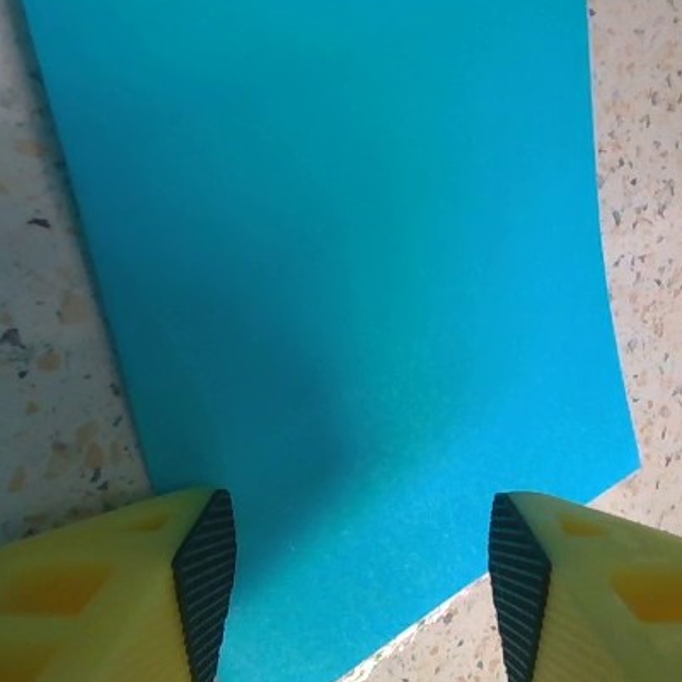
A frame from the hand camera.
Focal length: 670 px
**Question:** How much left-right adjustment before the fingers are lined up with the sheet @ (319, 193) in cm?
**Answer:** left: 0.7

**Question:** Is the sheet beyond where the jaws end up after a 5 cm advance along their pointing direction? Reply YES or NO.
**Answer:** NO

